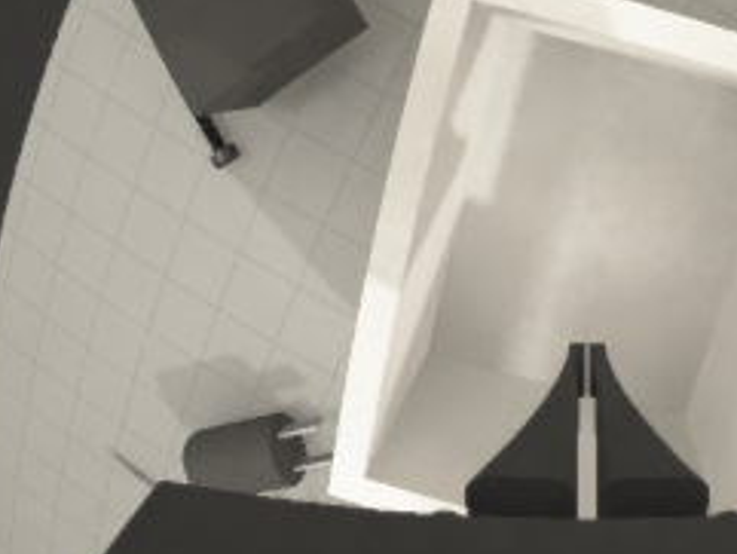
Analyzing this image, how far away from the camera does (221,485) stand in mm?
243

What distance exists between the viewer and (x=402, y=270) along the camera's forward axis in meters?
0.145

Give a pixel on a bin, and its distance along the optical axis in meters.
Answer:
(613, 240), 0.207 meters

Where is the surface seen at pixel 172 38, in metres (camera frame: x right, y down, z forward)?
(-0.054, -0.059, 0.185)

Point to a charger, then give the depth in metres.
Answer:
[252, 454], 0.236 metres

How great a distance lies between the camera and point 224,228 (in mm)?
244

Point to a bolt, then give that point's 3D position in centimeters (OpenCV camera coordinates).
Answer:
[218,142], at (-4.8, -4.0, 23.0)

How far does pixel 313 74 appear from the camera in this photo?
22.2 centimetres

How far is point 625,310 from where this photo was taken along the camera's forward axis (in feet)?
0.695

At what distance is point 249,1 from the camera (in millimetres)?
176

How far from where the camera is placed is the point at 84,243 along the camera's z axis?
263mm

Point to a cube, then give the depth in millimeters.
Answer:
[243, 1], 177 millimeters

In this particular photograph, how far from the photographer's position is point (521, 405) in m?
0.208
